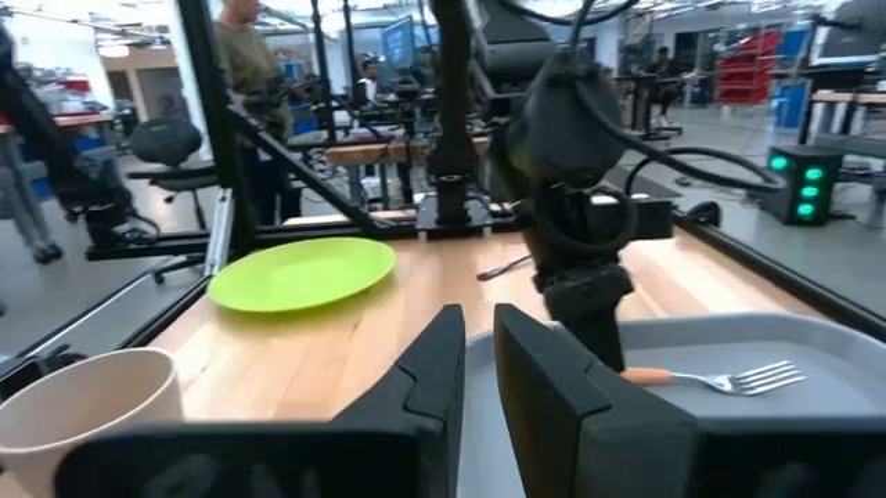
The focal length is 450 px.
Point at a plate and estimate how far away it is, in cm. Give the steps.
Location: (299, 275)
Endpoints: (208, 294), (395, 256)
Apparent size = √((395 - 208)² + (294 - 256)²) = 191 px
Physical size ≈ 24.5 cm
Depth = focal length · physical size / apparent size = 450 · 24.5 / 191 = 57.7 cm
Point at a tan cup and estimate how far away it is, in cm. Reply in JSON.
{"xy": [115, 392], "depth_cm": 26.2}
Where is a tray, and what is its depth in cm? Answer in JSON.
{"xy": [727, 343], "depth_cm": 40.9}
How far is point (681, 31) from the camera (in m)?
4.90
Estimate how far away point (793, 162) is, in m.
2.93
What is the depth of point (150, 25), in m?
4.60
